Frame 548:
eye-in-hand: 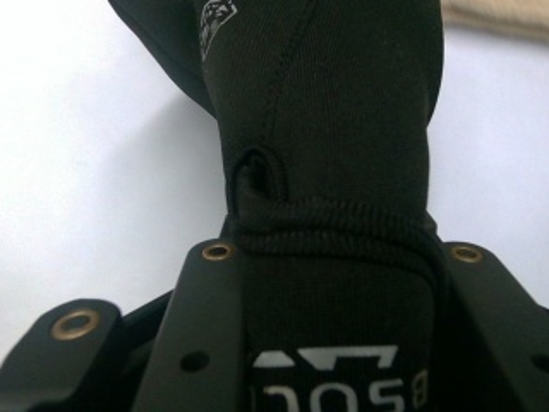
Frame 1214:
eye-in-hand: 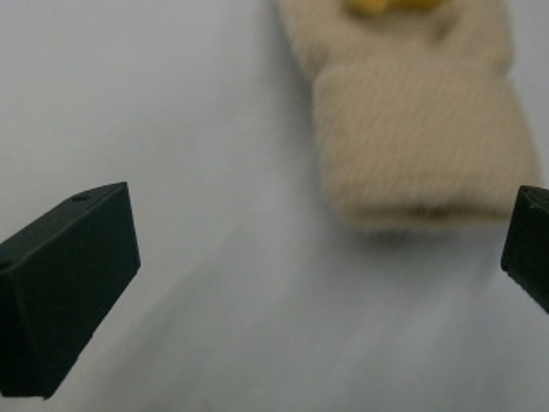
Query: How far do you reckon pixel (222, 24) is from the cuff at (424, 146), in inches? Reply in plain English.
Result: It's about 4.9 inches.
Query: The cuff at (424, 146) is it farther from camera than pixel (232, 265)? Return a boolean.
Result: False
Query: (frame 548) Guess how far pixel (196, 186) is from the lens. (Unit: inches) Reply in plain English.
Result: Close to 6.5 inches.
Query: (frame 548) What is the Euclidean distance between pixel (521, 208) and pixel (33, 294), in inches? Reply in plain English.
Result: About 8.0 inches apart.
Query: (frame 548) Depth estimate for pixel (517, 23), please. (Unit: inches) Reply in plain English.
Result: 6.8 inches.
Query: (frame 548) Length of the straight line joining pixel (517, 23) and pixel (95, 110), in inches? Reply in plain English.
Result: That's roughly 8.2 inches.
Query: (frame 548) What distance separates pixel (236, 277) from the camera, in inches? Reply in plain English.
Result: 2.9 inches.
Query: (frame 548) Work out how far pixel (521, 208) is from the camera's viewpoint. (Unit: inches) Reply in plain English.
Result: 5.9 inches, roughly.
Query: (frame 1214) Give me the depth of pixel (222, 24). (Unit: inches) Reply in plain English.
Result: Looks like 7.2 inches.
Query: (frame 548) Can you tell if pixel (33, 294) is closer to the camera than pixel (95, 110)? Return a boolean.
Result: True
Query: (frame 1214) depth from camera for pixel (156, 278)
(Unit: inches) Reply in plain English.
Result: 5.1 inches from the camera.
